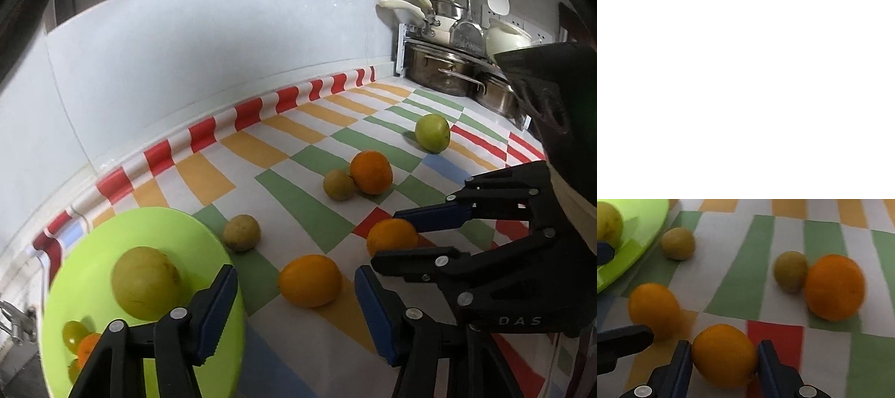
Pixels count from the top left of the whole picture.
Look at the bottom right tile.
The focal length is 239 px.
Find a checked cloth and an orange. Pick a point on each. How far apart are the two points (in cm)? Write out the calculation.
Checked cloth: pixel (872, 364), depth ≈ 12.1 cm
Orange: pixel (723, 355), depth ≈ 10.4 cm
Offset in the image plane ≈ 9.4 cm
Depth offset = 12.1 − 10.4 = 1.7 cm
Straight-line distance = √(offset in the image plane² + depth offset²) = √(9.4² + 1.7²) = 9.6 cm
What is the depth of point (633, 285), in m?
0.18
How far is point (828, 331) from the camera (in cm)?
14.0
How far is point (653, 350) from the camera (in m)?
0.14
